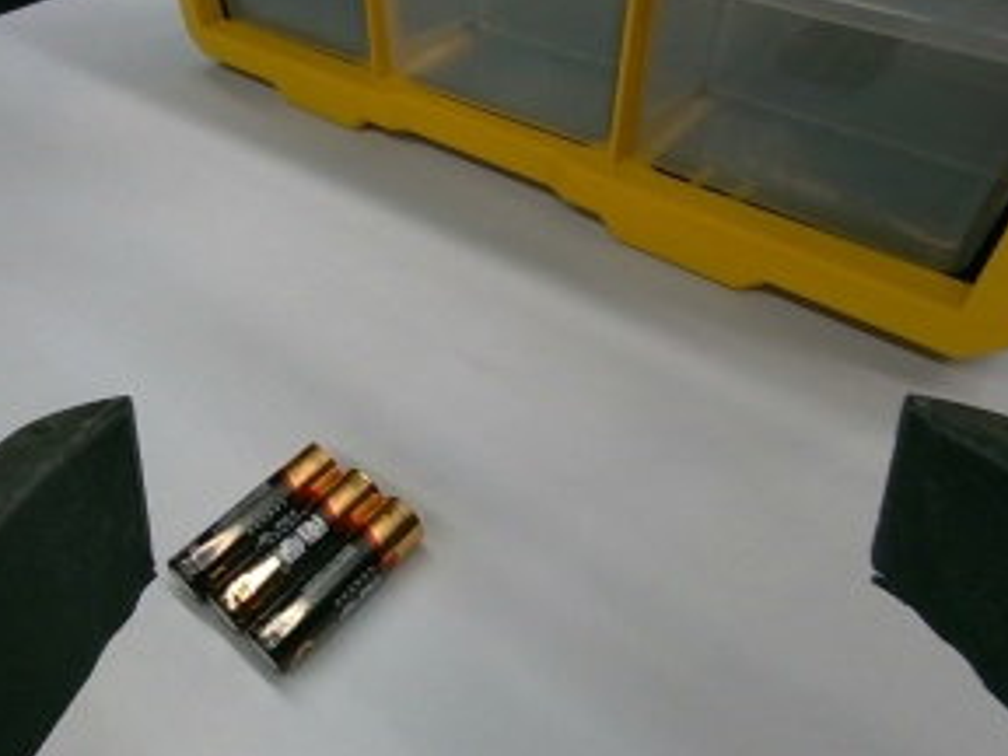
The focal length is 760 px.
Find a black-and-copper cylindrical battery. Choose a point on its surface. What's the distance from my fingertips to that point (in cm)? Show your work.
Where the fingertips would meet: at (499, 418), depth ≈ 11.2 cm
Black-and-copper cylindrical battery: at (302, 617), depth ≈ 17.7 cm
Forward = object depth - fingertip depth = 17.7 - 11.2 = 6.5 cm
Right of the fingertips ≈ -4.1 cm
Down from the fingertips ≈ 5.0 cm
Straight-line distance = √(forward² + right² + down²) = √(6.5² + (-4.1)² + 5.0²) = 9.2 cm
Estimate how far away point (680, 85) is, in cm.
24.9
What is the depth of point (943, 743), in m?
0.157
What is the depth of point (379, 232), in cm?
29.6
